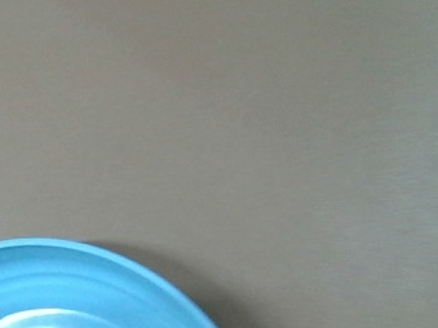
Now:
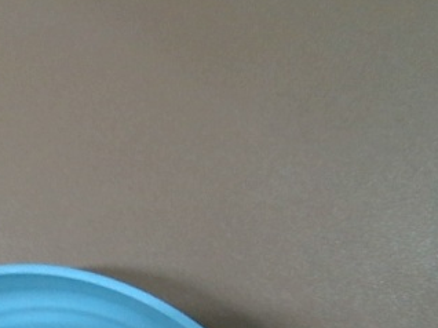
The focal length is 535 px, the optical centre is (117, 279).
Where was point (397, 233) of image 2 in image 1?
[332, 221]
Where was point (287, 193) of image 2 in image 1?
[249, 186]
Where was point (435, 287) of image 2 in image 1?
[359, 264]
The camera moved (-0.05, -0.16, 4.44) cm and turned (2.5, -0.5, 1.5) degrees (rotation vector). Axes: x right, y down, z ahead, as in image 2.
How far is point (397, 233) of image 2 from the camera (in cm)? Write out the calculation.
In image 1: (332, 221)
Lens distortion: small
Without the rotation = (332, 221) rotated by (-2.5, 0.5, -1.5) degrees = (335, 239)
Parallax in x = 335 − 397 = -62 px
Pixels from centre = 335 − 117 = 218 px
Depth = (focal length × move right − pixels from centre × move ahead) ÷ parallax = (535 × (-0.05) − 218 × 4.44) ÷ (-62) = (-26.75 − 967.92) ÷ (-62) = -994.67 ÷ (-62) = 16.0 cm
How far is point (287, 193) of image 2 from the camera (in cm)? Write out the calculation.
In image 1: (249, 186)
Lens distortion: small
Without the rotation = (249, 186) rotated by (-2.5, 0.5, -1.5) degrees = (251, 206)
Parallax in x = 251 − 287 = -36 px
Pixels from centre = 251 − 117 = 134 px
Depth = (focal length × move right − pixels from centre × move ahead) ÷ parallax = (535 × (-0.05) − 134 × 4.44) ÷ (-36) = (-26.75 − 594.96) ÷ (-36) = -621.71 ÷ (-36) = 17.3 cm
